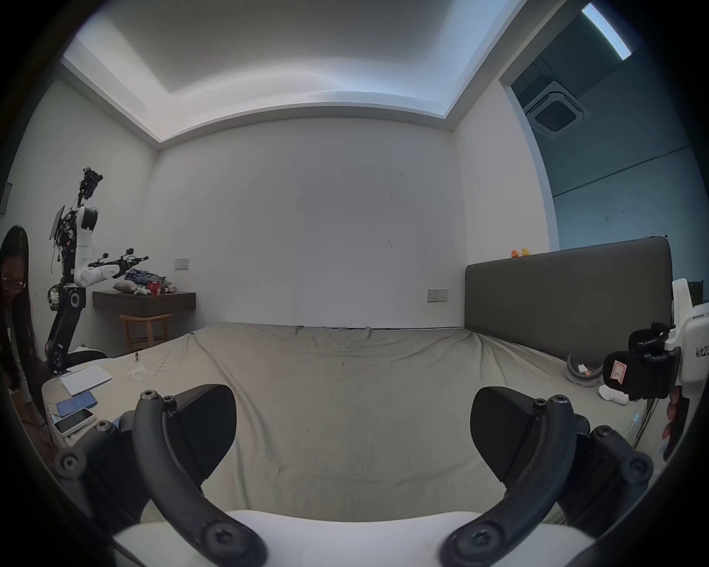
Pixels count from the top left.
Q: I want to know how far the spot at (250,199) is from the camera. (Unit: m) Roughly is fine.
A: roughly 1.5 m
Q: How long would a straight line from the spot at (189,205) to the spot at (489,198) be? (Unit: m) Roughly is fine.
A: roughly 2.5 m
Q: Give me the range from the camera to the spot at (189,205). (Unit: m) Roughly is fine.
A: roughly 1.4 m
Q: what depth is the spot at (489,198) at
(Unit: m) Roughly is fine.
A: roughly 1.2 m
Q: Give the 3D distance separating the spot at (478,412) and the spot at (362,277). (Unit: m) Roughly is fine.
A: roughly 1.5 m
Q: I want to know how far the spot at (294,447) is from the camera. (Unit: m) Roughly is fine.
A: roughly 0.3 m
